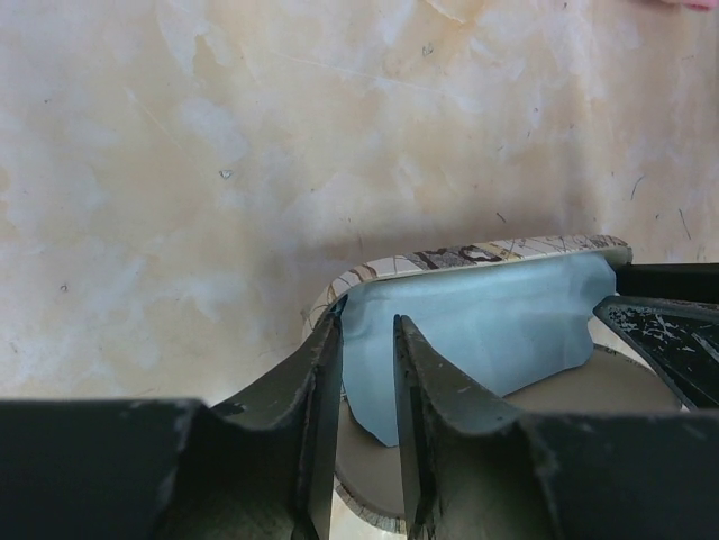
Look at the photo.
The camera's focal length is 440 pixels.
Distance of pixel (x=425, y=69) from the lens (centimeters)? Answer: approximately 18.6cm
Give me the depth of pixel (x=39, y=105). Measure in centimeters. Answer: approximately 13.2cm
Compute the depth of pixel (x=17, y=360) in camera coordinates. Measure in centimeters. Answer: approximately 13.6cm
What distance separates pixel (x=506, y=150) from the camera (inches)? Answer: approximately 8.2in
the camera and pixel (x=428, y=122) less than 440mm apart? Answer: yes
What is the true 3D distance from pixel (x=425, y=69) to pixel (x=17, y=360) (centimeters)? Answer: approximately 18.4cm
